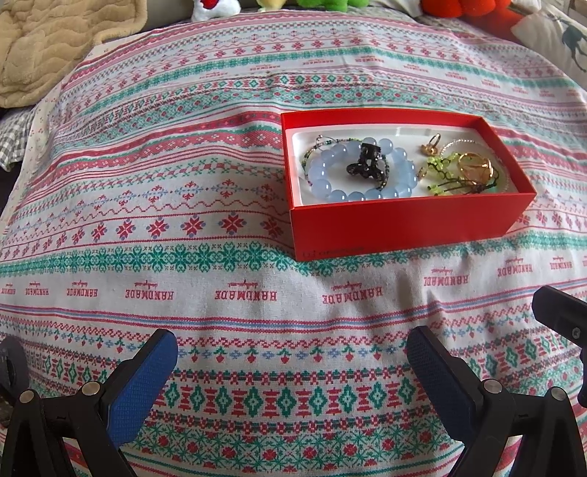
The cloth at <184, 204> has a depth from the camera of 187 mm.
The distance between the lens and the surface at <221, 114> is 244 mm.
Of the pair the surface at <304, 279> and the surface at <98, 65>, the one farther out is the surface at <98, 65>.
